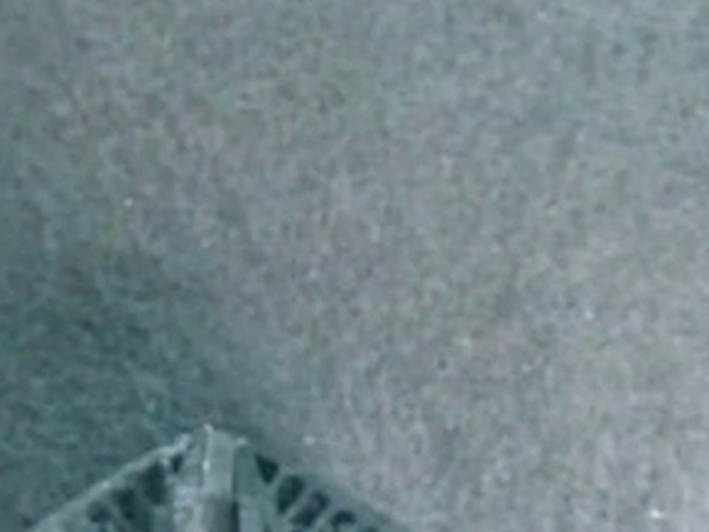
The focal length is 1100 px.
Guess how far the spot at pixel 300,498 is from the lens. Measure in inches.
4.1 inches.

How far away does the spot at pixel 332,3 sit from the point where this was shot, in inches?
4.6 inches.

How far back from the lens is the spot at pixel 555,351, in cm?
11.9 centimeters.

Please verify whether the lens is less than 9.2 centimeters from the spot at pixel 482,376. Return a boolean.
False

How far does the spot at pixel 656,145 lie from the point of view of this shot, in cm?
12.0 centimeters.

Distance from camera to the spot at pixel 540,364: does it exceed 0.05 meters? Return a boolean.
True

